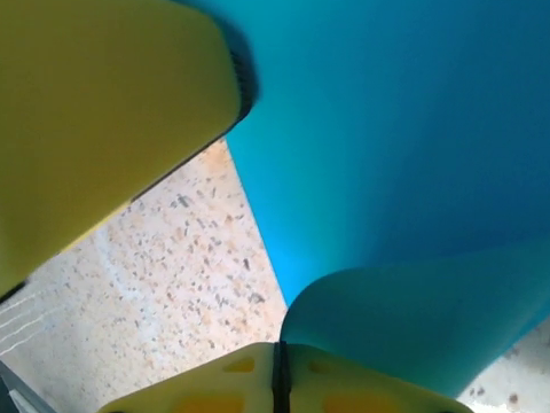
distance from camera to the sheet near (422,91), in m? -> 0.076 m
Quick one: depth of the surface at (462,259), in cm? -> 8.3 cm
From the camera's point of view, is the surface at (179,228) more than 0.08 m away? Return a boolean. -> true
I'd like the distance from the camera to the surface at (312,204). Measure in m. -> 0.105 m
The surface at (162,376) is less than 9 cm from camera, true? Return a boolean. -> false
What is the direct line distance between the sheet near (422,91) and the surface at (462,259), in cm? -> 3.2 cm
